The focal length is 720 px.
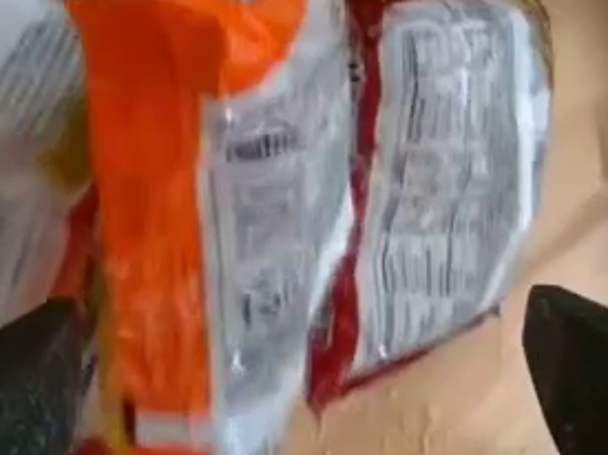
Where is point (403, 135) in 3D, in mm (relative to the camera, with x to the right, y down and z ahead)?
(29, -27, 215)

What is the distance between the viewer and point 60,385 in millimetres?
91

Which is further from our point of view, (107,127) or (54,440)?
(107,127)

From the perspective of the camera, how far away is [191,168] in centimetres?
12.2

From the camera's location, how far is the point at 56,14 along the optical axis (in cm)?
13.3

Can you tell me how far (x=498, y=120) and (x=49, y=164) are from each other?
5.88 inches

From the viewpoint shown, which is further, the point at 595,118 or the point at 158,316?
the point at 595,118

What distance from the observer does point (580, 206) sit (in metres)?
0.380

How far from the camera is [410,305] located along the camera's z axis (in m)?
0.230

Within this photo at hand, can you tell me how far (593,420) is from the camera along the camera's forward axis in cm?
8.9

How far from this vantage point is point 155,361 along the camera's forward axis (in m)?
0.129

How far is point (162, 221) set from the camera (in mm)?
124

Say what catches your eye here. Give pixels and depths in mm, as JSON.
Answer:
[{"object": "orange packet", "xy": [177, 259], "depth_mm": 126}]

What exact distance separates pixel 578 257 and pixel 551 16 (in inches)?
4.93

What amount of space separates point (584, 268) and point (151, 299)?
0.319 meters

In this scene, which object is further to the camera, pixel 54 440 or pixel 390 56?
pixel 390 56

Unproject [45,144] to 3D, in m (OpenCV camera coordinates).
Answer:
(-0.050, -0.016, 0.133)

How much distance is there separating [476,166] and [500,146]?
0.040ft
